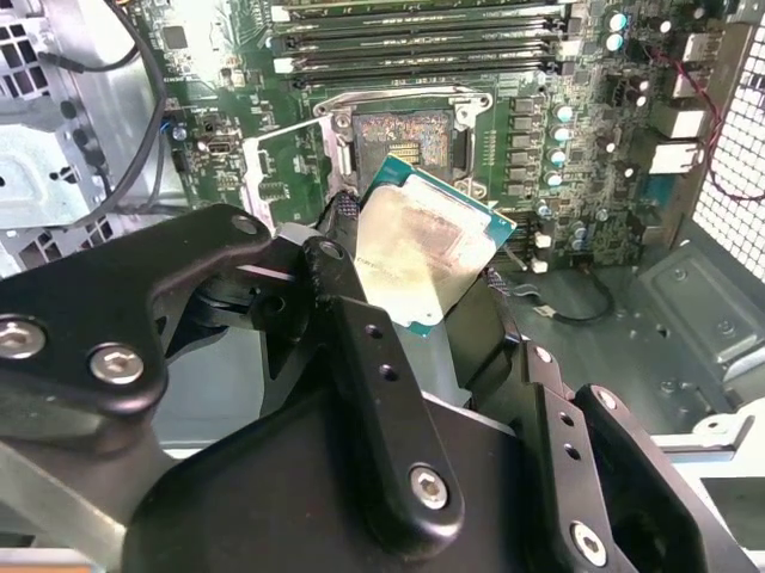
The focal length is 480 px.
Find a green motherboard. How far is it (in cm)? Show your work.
Position in the image: (524, 102)
Edges: (170, 134), (697, 134)
Size in pixels = 697 − 170 = 527 px
Actual size ≈ 29.7 cm
Distance from the camera = focal length × actual size / size in pixels = 480 × 29.7 / 527 = 27.1 cm
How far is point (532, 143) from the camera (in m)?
0.28
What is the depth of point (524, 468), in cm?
8.3
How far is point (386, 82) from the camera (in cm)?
26.4
